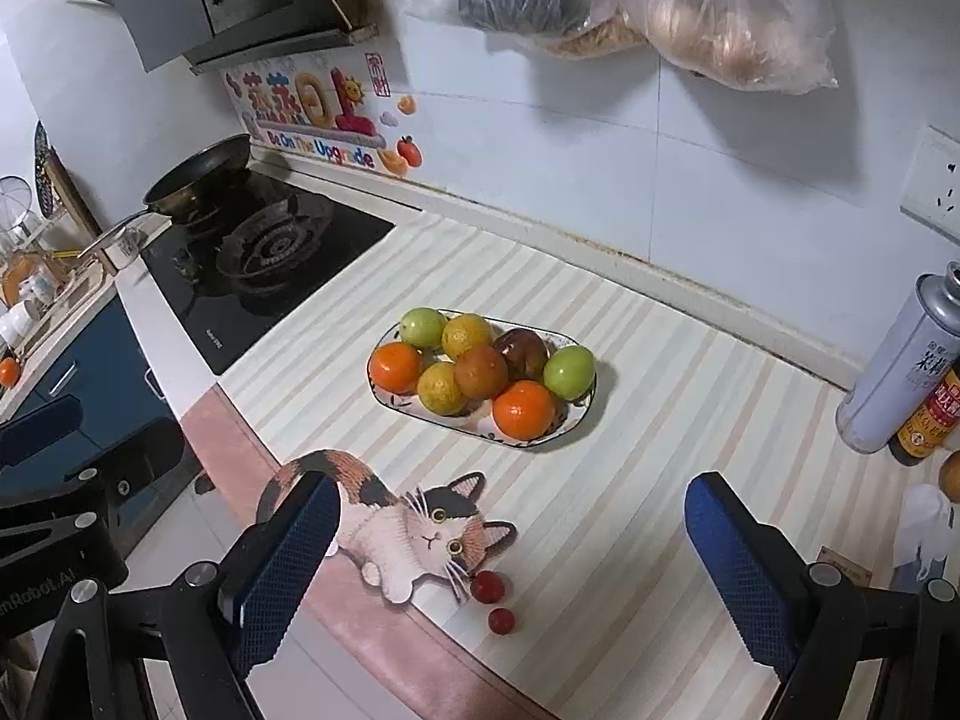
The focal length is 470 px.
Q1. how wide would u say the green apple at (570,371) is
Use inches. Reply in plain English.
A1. The true width of the green apple at (570,371) is 2.3 in.

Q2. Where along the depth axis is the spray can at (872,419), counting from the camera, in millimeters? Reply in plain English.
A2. From the lens, the spray can at (872,419) is about 391 mm away.

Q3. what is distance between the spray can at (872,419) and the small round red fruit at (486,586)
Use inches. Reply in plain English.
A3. The estimated distance from the small round red fruit at (486,586) to the spray can at (872,419) is 17.2 in.

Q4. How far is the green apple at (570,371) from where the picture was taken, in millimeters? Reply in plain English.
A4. From where the picture was taken, the green apple at (570,371) is about 486 mm away.

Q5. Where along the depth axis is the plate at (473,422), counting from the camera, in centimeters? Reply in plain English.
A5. The plate at (473,422) is at a depth of 51.6 cm.

